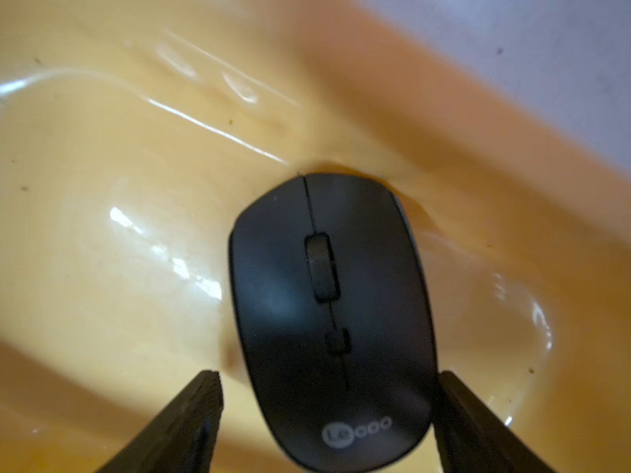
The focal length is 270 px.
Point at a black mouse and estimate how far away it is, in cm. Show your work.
Location: (331, 304)
Opposite edges: (241, 343), (428, 302)
Apparent size = sqrt((428 - 241)**2 + (343 - 302)**2) = 191 px
Real size ~ 5.9 cm
Distance from the camera = focal length * real size / apparent size = 270 * 5.9 / 191 = 8.3 cm
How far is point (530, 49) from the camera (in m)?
0.09
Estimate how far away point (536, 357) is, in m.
0.12
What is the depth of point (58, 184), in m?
0.09
